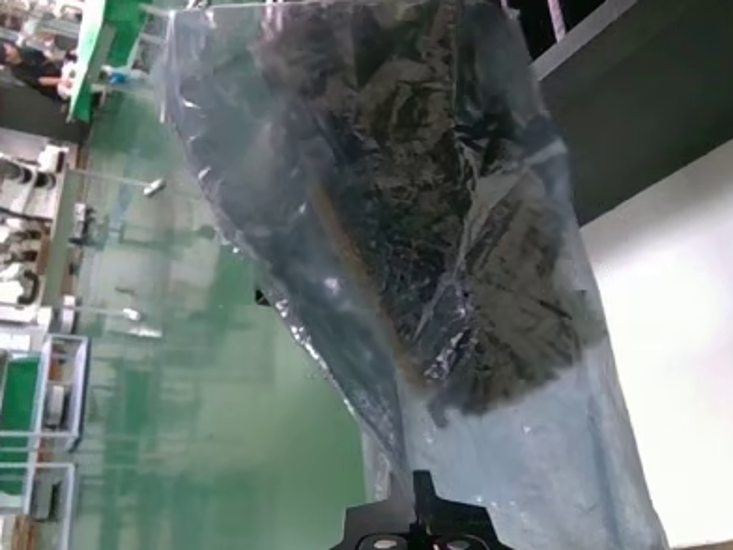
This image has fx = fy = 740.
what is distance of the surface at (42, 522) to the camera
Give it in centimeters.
669 cm
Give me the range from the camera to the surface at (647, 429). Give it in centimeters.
46 cm
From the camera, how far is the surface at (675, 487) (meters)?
0.44 m
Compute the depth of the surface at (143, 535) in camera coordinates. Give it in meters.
4.60 m
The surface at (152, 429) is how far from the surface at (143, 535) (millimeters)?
632 mm
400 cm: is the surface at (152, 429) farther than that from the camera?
yes
